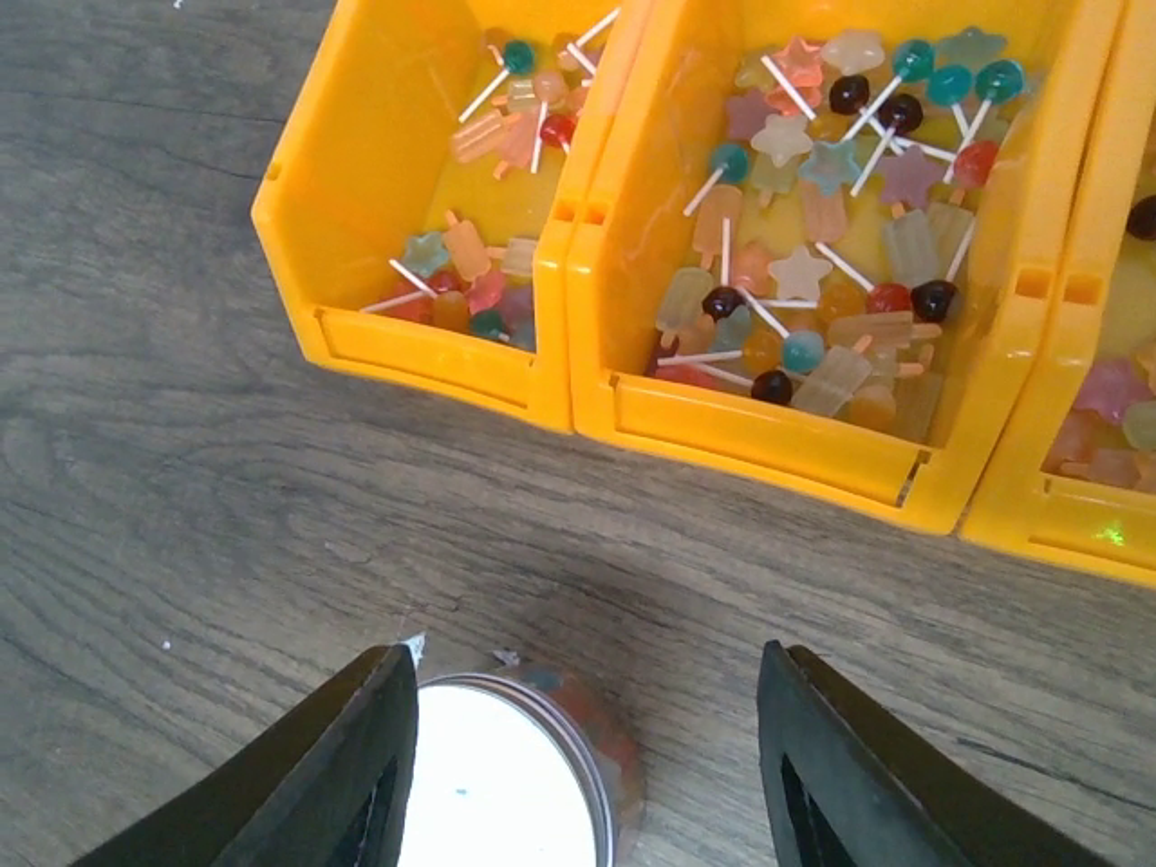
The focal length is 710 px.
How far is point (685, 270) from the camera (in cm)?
26.4
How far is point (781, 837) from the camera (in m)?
0.088
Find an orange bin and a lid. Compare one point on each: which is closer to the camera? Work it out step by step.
Orange bin: pixel (633, 235), depth ≈ 21.5 cm
Lid: pixel (495, 795), depth ≈ 18.6 cm
Depths: 18.6 < 21.5
Closer to the camera: lid
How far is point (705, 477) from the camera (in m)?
0.256
